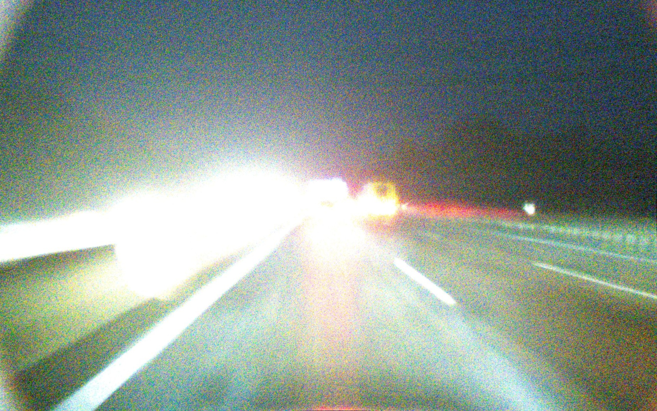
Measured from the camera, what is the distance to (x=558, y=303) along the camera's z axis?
8.75 m

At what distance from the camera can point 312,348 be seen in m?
5.95

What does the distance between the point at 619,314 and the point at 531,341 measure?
2.52 metres

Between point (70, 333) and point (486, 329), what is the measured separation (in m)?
4.82

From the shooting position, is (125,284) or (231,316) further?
(125,284)

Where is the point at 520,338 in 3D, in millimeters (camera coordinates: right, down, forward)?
(2168, 1505, 6406)

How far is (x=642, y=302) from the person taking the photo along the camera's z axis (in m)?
8.93

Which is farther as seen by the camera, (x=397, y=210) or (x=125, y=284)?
(x=397, y=210)

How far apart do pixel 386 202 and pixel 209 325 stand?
63304 mm

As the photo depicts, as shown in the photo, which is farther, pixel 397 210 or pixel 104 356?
pixel 397 210

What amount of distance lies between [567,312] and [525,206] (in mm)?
27704

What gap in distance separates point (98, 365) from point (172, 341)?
3.09ft

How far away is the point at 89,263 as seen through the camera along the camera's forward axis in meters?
6.99

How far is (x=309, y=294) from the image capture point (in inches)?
371

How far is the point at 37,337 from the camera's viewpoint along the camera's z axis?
533 cm

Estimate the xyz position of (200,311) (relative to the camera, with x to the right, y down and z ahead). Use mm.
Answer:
(-1924, 1488, 7934)

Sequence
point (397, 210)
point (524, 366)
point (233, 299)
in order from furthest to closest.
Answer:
point (397, 210), point (233, 299), point (524, 366)

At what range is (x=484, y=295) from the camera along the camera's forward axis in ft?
31.7

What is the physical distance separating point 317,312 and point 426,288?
10.3 feet

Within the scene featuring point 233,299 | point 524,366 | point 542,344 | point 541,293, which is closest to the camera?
point 524,366

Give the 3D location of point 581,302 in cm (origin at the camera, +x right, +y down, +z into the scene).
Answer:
(396, 152, 881)

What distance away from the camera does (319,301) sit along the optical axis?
867 centimetres

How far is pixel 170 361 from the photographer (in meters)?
5.42
